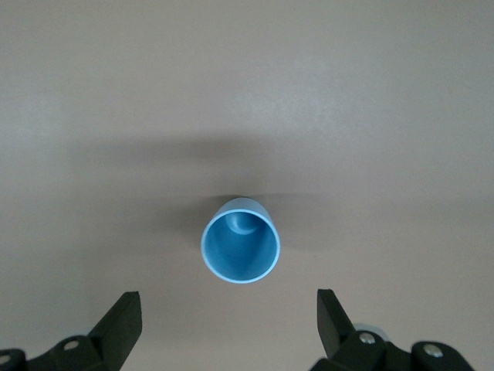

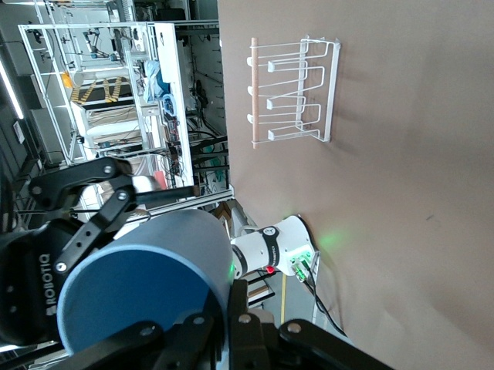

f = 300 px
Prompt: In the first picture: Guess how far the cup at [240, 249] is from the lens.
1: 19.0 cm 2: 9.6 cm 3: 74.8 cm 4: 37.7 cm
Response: 4

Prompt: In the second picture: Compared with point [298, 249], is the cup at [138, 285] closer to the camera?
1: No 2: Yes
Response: 2

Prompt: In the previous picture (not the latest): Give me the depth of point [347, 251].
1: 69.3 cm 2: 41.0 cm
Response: 2

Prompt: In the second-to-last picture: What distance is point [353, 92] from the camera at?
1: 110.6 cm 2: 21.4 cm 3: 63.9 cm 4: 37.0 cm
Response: 4

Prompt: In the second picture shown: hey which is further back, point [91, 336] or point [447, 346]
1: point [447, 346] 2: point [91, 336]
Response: 1

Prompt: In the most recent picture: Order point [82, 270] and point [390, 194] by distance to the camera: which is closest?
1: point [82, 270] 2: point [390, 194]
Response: 1

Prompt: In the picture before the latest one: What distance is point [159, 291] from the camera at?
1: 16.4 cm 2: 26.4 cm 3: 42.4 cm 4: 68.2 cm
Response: 3

